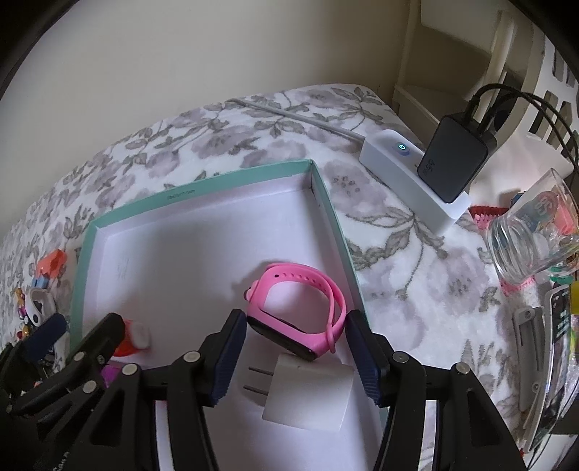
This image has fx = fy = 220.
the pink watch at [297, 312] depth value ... 14 cm
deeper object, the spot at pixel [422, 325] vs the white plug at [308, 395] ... the spot at pixel [422, 325]
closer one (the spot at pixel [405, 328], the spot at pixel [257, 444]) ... the spot at pixel [257, 444]
